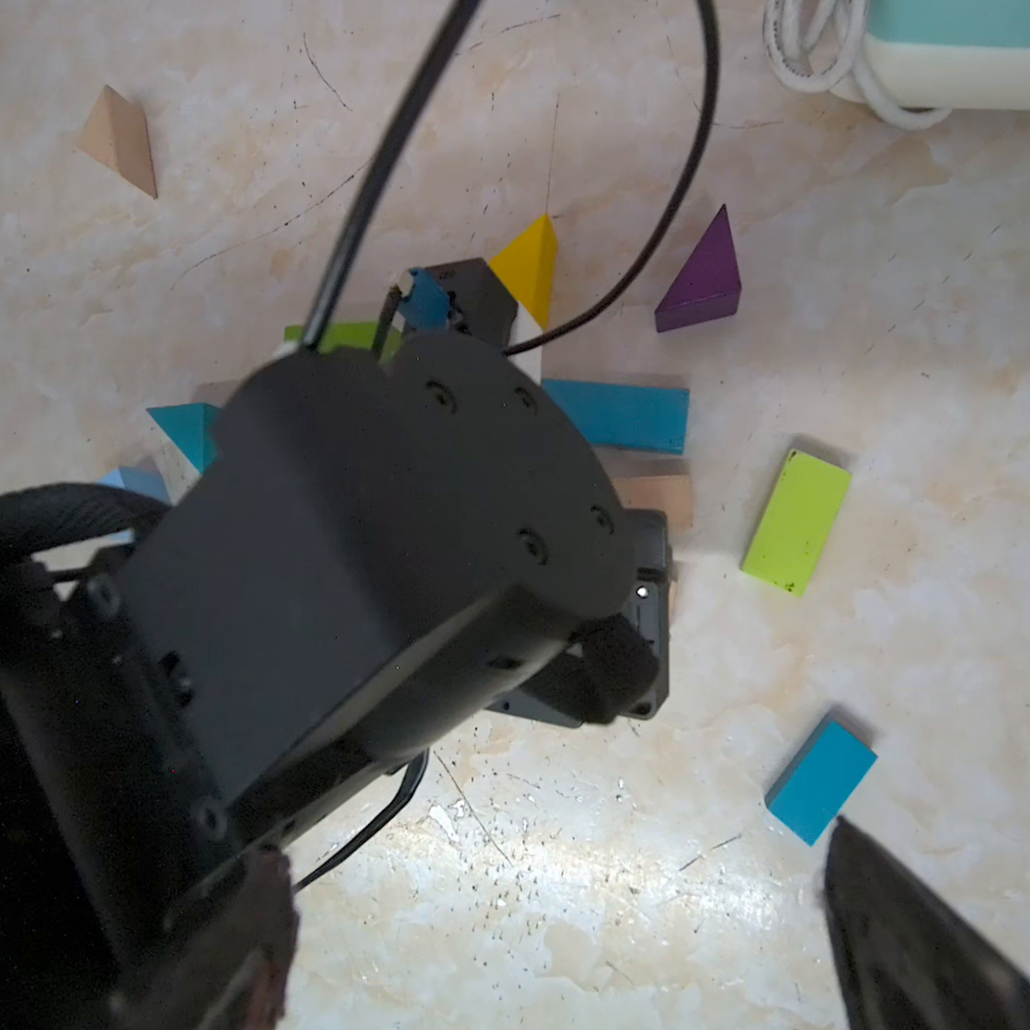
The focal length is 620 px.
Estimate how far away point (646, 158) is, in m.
0.34
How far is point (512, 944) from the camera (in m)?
0.32
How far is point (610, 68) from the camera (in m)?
0.35
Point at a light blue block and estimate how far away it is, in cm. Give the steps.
Location: (810, 793)
Edges: (786, 824), (853, 736)
Size in pixels = sqrt((853 - 786)^2 + (824 - 736)^2) = 111 px
Actual size ≈ 5.0 cm
Distance from the camera = focal length * actual size / size in pixels = 620 * 5.0 / 111 = 27.9 cm
